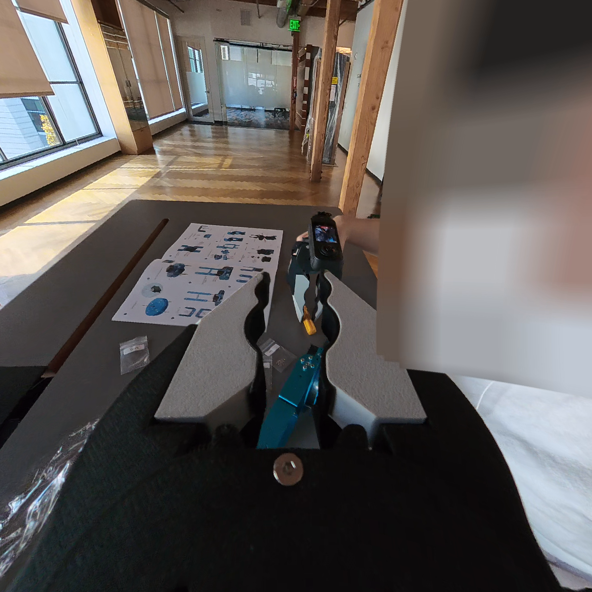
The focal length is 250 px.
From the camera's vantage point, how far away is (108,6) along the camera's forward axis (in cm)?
445.2

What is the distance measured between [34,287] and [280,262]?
1.693 feet

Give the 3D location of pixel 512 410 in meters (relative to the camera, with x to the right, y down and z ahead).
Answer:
(0.235, 0.124, 0.269)

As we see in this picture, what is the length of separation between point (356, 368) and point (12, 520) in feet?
1.301

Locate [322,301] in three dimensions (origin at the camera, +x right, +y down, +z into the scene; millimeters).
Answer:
(13, 3, 124)

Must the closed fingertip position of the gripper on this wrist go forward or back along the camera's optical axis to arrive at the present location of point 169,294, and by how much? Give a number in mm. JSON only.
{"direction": "forward", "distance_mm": 358}

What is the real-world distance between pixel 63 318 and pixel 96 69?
6.644 metres

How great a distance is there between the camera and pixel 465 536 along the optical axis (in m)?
0.042

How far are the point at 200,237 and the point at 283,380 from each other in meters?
0.505

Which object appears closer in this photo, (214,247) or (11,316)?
(11,316)

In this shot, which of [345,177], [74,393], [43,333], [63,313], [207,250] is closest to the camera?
[74,393]

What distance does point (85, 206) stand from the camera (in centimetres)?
327.3

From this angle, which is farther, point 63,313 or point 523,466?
point 63,313

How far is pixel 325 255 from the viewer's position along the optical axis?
1.081ft

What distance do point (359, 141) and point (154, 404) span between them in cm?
292.5

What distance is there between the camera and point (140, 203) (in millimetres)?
857

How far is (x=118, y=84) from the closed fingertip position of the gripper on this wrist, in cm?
695.1

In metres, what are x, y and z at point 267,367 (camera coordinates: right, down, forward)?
(-0.046, 0.116, 0.403)

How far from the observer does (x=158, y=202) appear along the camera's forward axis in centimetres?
87.3

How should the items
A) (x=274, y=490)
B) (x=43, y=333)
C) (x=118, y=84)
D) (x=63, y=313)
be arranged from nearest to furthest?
(x=274, y=490)
(x=43, y=333)
(x=63, y=313)
(x=118, y=84)

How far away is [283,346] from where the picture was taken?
1.438 feet

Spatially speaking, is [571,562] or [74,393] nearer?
[571,562]

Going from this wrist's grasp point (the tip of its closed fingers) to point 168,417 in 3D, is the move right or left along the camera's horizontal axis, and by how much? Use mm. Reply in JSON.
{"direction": "left", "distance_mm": 32}

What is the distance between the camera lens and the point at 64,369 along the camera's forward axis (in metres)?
0.376

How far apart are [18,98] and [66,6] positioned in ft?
6.575

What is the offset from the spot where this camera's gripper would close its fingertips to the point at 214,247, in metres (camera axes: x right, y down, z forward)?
(-0.218, -0.115, 0.515)

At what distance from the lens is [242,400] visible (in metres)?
0.069
